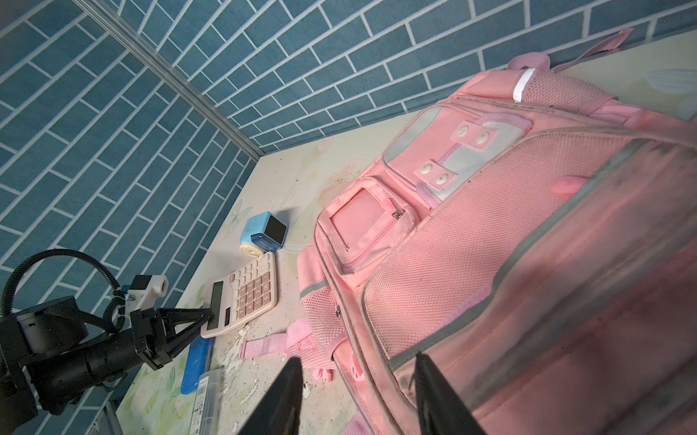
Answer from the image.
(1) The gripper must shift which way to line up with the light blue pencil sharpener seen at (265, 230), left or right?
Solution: Left for the light blue pencil sharpener seen at (265, 230).
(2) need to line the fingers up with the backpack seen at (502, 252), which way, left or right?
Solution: Right for the backpack seen at (502, 252).
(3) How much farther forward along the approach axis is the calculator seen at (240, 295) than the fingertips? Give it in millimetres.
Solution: Around 296 mm forward.
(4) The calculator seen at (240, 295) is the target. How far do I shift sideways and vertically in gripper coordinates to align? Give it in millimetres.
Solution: To line the gripper up with the calculator seen at (240, 295) in its own frame, it should move 214 mm to the left and 230 mm down.
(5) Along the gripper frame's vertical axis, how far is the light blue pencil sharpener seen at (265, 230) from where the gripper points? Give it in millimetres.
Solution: The TCP, moving up or down in the end effector's frame to center on the light blue pencil sharpener seen at (265, 230), needs to go 130 mm down.
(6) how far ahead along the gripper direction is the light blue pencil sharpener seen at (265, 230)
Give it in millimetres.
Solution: 352 mm forward.
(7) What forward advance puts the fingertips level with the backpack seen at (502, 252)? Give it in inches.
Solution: Looks like 3.3 in.
